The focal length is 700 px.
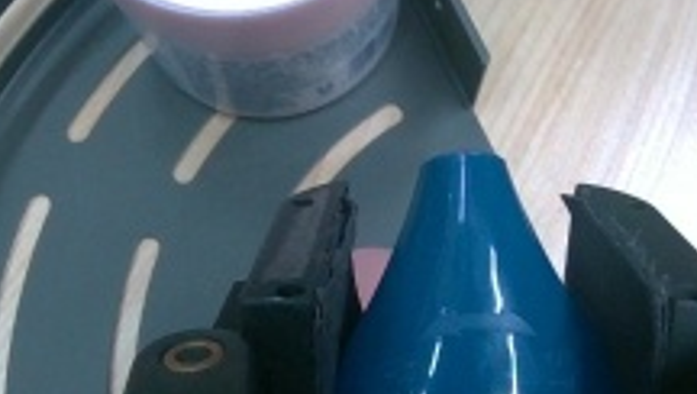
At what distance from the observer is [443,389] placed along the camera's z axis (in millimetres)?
82

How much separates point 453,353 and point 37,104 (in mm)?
214

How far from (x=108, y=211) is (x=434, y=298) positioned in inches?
7.09

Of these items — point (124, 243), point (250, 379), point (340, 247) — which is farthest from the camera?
point (124, 243)

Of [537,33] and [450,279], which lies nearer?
[450,279]

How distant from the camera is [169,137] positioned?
0.815 ft

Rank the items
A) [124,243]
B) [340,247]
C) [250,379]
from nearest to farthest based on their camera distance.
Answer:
[250,379], [340,247], [124,243]

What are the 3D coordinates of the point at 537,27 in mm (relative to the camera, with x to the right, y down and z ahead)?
(70, -62, 256)

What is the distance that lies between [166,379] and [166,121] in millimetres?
191

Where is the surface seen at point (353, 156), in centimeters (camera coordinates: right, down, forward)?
(0.2, -1.4, 24.4)

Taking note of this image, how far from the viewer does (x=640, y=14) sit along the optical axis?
25.7 centimetres

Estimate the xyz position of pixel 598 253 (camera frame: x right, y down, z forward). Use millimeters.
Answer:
(34, 8, 92)

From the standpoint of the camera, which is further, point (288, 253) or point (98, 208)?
point (98, 208)

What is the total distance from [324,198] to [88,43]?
18.5 cm

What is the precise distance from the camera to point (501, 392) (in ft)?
0.26

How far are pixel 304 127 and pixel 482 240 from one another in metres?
0.16

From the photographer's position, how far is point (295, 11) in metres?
0.18

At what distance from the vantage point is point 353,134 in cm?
24.7

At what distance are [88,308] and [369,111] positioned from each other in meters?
0.12

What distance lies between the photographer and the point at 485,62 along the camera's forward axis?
0.21 m

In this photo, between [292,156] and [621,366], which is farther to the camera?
[292,156]

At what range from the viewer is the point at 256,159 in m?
0.24

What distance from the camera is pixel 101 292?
235mm
